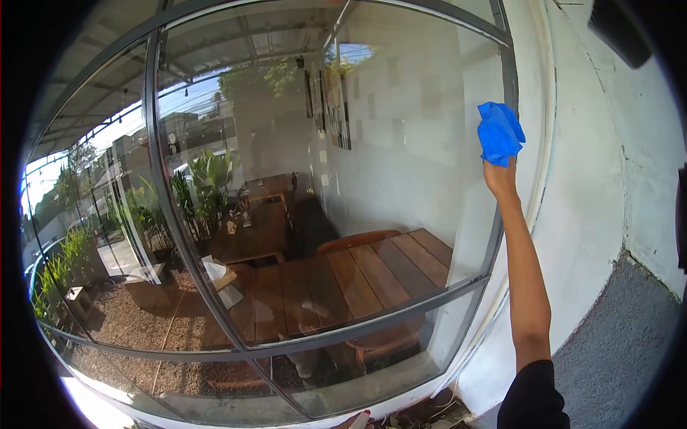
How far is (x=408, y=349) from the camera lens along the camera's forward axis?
3.973 ft

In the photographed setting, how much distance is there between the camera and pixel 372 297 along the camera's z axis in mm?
680

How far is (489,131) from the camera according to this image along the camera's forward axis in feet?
0.90

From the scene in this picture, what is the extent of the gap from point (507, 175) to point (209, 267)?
84.8 centimetres

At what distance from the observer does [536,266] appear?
0.847 feet

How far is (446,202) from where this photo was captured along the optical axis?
888 mm

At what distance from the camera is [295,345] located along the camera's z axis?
1.240ft

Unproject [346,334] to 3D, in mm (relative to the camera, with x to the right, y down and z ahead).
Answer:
(-22, 237, 402)

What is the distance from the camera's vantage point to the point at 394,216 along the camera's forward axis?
137.2 centimetres

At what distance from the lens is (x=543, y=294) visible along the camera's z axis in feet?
0.79

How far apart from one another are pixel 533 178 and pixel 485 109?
0.29 m

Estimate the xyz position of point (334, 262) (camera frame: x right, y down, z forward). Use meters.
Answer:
(-0.091, 0.182, 0.864)

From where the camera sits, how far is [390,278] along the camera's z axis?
0.76m

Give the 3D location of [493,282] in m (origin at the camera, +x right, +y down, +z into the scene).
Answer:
(0.391, 0.188, 0.522)

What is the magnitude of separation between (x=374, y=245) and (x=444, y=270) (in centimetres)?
32.2

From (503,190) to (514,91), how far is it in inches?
9.18

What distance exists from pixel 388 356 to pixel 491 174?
4.278ft
